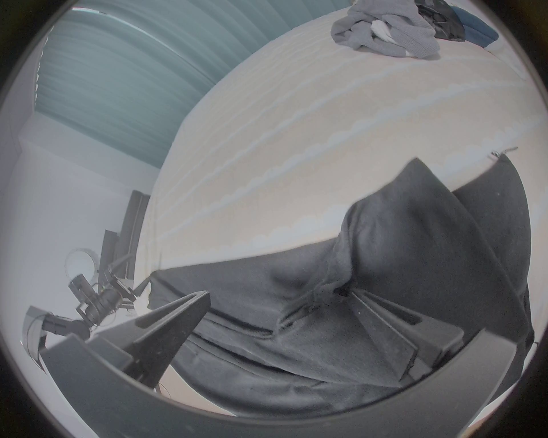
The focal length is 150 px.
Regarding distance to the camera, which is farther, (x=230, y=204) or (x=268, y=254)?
(x=230, y=204)

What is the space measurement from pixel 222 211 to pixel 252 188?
6.1cm

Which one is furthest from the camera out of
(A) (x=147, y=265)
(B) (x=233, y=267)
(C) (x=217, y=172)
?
(A) (x=147, y=265)

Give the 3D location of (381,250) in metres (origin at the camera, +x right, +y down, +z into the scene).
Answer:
(0.075, 0.022, 0.088)

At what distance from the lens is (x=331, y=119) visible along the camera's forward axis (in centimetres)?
14.5

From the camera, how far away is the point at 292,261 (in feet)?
0.408

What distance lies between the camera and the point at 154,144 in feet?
5.007

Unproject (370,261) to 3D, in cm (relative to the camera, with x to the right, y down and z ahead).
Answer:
(6.8, 2.9, 9.0)

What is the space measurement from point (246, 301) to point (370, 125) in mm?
219

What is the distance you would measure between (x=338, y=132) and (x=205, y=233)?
0.759ft

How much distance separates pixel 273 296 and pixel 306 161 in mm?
138

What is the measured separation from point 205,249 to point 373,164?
0.240m

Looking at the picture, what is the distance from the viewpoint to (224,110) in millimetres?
381

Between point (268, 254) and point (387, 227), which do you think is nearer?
point (387, 227)

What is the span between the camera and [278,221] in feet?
0.493

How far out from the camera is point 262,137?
21.1 cm

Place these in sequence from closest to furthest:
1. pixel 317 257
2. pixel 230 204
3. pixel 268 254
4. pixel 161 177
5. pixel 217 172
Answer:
1. pixel 317 257
2. pixel 268 254
3. pixel 230 204
4. pixel 217 172
5. pixel 161 177

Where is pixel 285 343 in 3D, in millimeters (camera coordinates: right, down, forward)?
(10, 102, 99)

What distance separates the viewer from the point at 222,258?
0.606ft

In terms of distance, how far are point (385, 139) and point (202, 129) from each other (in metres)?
0.568

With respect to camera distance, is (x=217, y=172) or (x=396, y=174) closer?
(x=396, y=174)

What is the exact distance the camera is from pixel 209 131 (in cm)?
38.7

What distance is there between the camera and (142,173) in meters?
1.690
